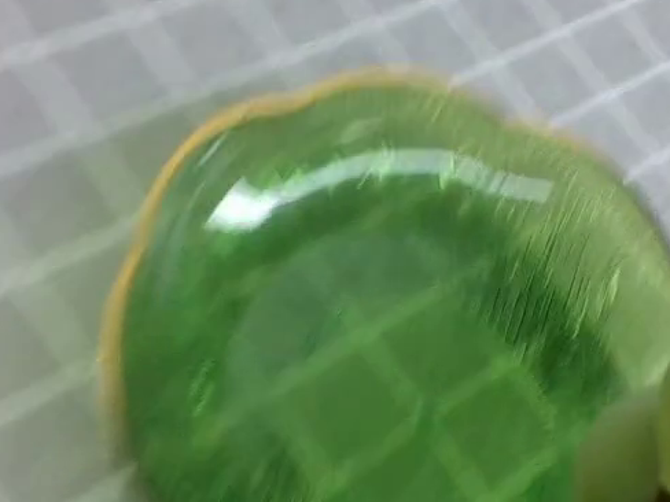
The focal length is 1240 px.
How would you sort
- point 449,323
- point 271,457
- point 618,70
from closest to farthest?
point 271,457, point 449,323, point 618,70

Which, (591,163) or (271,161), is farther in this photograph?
(591,163)

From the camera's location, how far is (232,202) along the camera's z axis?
0.478 meters

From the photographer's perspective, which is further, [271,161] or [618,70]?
[618,70]

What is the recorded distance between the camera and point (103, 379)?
0.458 meters

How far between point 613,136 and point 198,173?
0.245 m

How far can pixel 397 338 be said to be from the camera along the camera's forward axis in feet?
1.663

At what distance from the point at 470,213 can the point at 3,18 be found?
206 mm

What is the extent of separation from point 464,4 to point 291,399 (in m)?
0.257

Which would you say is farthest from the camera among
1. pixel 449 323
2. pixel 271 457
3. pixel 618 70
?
pixel 618 70

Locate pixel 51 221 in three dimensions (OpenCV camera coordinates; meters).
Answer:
(-0.107, -0.010, 0.487)

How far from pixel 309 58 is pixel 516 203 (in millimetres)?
121

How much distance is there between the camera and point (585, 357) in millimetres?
516

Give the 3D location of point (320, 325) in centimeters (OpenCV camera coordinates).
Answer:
(-0.6, 3.0, 49.7)

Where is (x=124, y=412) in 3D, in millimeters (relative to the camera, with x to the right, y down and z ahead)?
(-70, 54, 421)

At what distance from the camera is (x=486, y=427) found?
0.496 metres

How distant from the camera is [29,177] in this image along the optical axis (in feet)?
1.621

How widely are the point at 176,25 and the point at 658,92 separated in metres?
0.260

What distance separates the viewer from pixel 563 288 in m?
0.529

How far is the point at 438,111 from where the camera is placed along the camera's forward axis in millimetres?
531

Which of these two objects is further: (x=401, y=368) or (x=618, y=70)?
(x=618, y=70)

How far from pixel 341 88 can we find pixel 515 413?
15.4cm

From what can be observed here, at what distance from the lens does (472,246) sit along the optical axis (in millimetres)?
535
